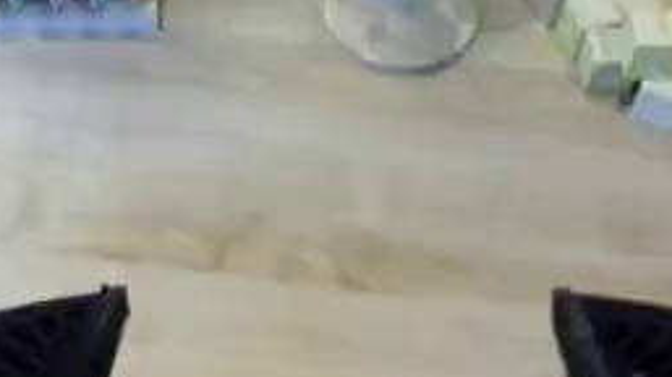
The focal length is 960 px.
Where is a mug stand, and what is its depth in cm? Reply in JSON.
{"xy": [409, 32], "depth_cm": 62.2}
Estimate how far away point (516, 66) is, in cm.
61.9
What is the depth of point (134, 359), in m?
0.490
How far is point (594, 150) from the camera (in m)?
0.583
